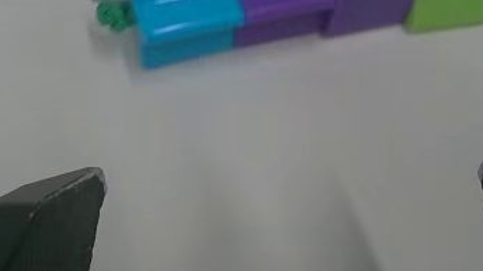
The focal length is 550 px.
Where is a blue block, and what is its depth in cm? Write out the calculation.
Position in the image: (162, 55)
Edge pixels: (141, 58), (232, 41)
Size in the image = √((232 - 141)² + (58 - 41)²) = 93 px
Actual size ≈ 3.0 cm
Depth = focal length × actual size / size in the image = 550 × 3.0 / 93 = 17.7 cm
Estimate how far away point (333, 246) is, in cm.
15.0
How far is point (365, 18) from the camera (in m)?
0.189
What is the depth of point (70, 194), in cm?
8.5
